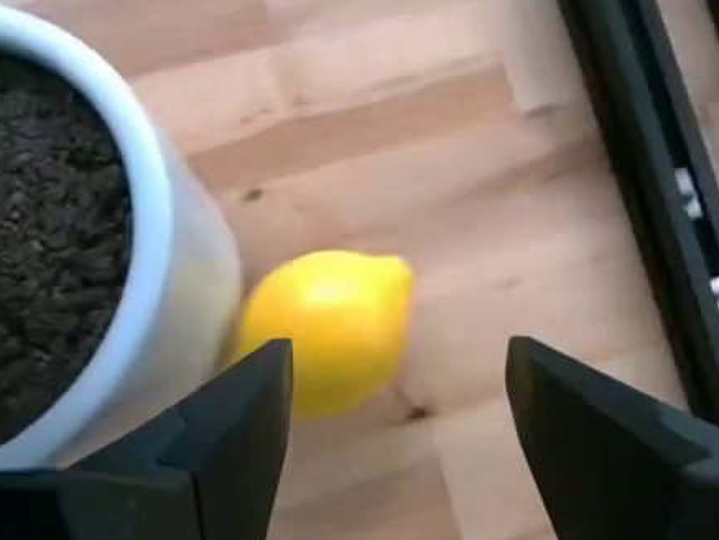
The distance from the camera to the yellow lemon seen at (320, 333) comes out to fourteen centimetres.
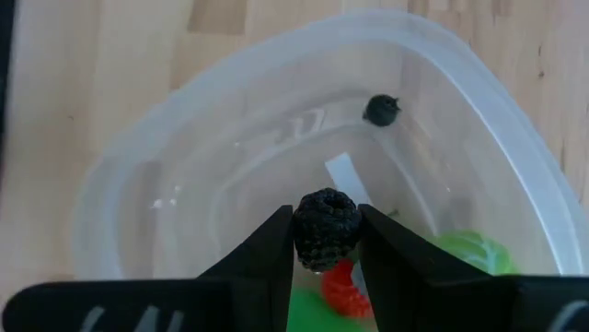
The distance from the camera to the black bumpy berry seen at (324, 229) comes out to nine centimetres.
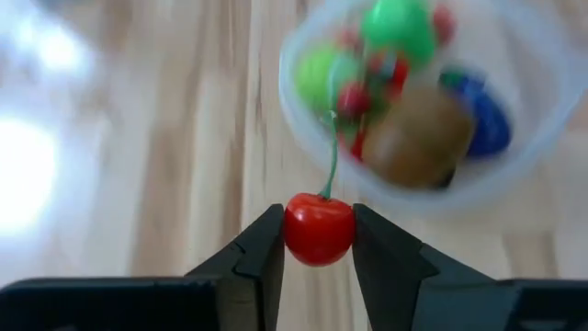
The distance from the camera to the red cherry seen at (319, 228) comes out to nine centimetres.
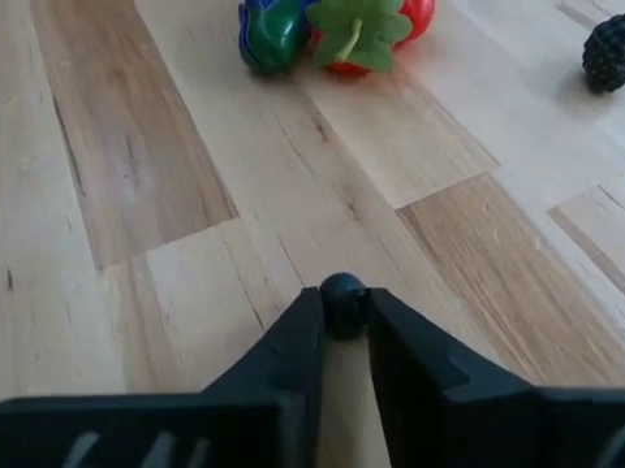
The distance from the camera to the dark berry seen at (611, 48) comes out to sixteen centimetres.
